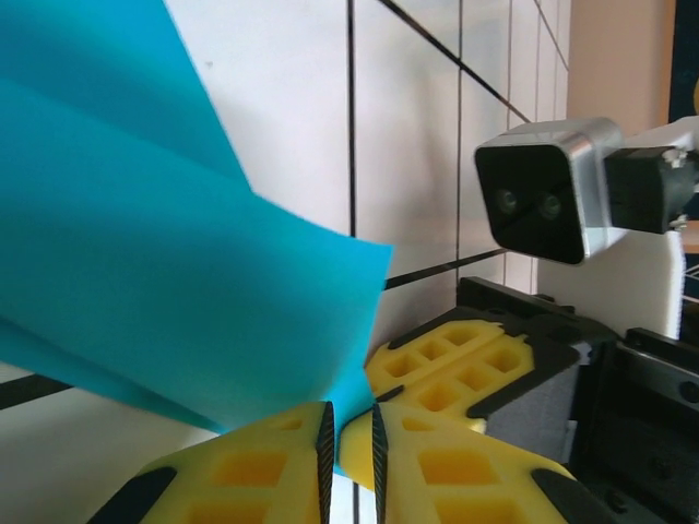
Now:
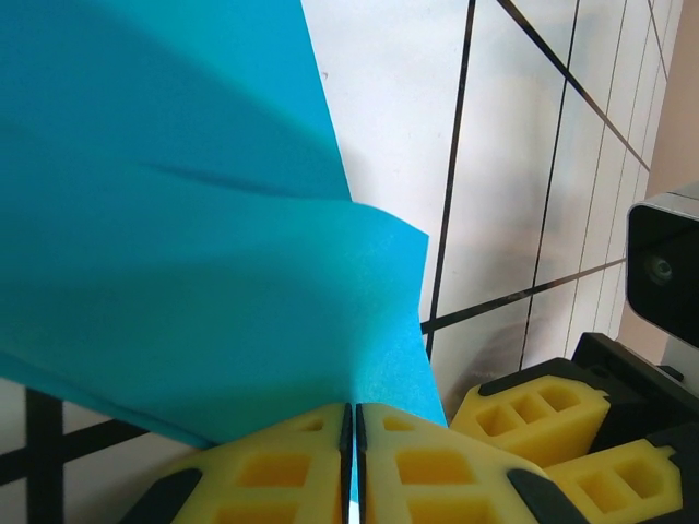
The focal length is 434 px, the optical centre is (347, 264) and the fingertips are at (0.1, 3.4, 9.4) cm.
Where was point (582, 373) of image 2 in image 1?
[481, 314]
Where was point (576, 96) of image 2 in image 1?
[473, 83]
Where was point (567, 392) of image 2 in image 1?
[468, 330]
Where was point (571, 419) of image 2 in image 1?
[472, 349]
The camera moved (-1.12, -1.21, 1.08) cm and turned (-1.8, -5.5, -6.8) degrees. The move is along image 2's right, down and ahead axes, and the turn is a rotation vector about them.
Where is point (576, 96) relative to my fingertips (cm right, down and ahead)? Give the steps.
In image 1: (473, 83)
Lens distortion: small
Corrected for the turn = (473, 83) rotated by (1.8, 5.5, 6.8) degrees = (544, 80)
Shift in x = 544 - 576 = -32 px
Pixels from centre = 544 - 347 = 197 px
Depth = (focal length * move right - pixels from centre * move ahead) / shift = (434 * (-1.12) - 197 * 1.08) / (-32) = (-486.08 - 212.76) / (-32) = -698.84 / (-32) = 21.8 cm
Right of the camera ~ 11.6 cm
Down from the camera ~ -8.6 cm
From the fingertips = (right, down, depth) - fingertips = (11.6, -8.6, 21.8) - (0.1, 3.4, 9.4) = (11.5, -12.0, 12.4) cm
If I closed now, would that point be between the fingertips? no
